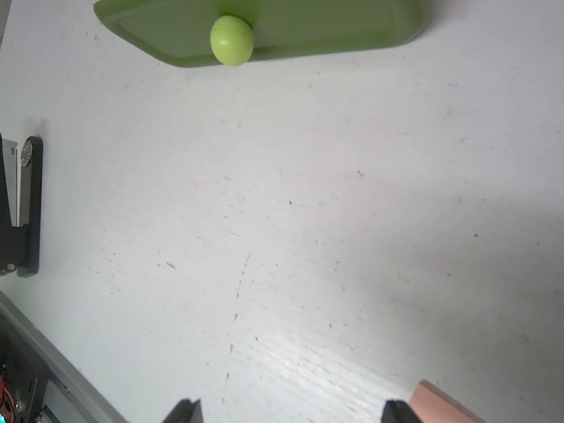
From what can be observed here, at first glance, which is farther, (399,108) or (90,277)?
(90,277)

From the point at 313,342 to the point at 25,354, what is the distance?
31.2 cm

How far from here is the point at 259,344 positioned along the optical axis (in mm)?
191

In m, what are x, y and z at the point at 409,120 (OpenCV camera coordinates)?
(0.063, -0.041, 0.166)

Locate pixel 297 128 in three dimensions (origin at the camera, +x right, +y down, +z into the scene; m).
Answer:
(0.009, -0.045, 0.199)

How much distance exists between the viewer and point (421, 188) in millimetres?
158

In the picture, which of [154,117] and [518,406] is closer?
[518,406]

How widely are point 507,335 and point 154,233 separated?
0.23 m

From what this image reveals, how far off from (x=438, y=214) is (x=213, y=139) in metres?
0.15

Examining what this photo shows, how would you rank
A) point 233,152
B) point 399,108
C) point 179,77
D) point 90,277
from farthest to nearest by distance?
1. point 90,277
2. point 179,77
3. point 233,152
4. point 399,108

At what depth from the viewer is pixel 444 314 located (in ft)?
0.48

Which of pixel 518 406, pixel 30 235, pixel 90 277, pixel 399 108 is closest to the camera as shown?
pixel 518 406

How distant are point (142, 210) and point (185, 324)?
96 mm

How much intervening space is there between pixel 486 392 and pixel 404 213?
3.04 inches

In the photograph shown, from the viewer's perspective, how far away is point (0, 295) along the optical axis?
0.39 metres

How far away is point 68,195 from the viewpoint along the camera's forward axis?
33.1cm

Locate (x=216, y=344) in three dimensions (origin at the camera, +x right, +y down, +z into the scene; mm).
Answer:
(-41, 79, 208)

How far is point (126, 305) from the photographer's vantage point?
0.852 feet

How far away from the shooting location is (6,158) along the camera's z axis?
369mm

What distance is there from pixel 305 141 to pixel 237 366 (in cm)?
13.1

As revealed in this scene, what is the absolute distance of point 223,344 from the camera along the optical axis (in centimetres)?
20.5

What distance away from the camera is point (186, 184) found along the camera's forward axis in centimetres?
24.2

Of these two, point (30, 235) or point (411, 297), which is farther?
point (30, 235)
